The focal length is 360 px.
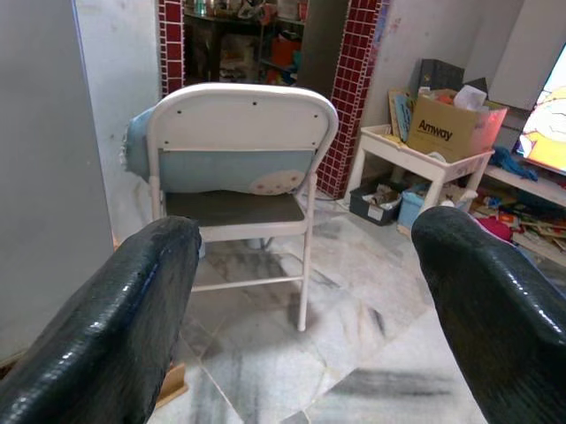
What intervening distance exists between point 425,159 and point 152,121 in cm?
118.6

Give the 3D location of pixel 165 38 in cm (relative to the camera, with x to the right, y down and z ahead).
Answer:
(-34.3, -49.2, 103.4)

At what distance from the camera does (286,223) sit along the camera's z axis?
0.957 m

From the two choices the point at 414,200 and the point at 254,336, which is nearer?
the point at 254,336

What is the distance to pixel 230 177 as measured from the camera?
94.7 cm

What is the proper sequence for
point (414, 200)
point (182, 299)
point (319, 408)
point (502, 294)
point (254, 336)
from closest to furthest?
point (502, 294) < point (182, 299) < point (319, 408) < point (254, 336) < point (414, 200)

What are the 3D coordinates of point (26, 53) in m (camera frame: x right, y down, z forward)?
(-0.385, -0.232, 0.534)

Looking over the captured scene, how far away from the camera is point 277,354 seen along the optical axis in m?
1.048

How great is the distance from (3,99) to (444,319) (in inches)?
26.43

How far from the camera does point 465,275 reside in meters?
0.075

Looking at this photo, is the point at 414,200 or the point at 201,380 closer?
the point at 201,380

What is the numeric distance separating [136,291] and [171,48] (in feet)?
3.767

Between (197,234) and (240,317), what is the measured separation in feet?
3.665

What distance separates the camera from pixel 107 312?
0.190ft

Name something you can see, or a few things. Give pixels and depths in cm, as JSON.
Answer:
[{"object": "folding chair", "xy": [239, 169], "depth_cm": 92.1}]

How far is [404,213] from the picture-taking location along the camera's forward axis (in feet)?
5.622

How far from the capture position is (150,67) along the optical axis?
1.049 metres

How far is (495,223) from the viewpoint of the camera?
1.758m
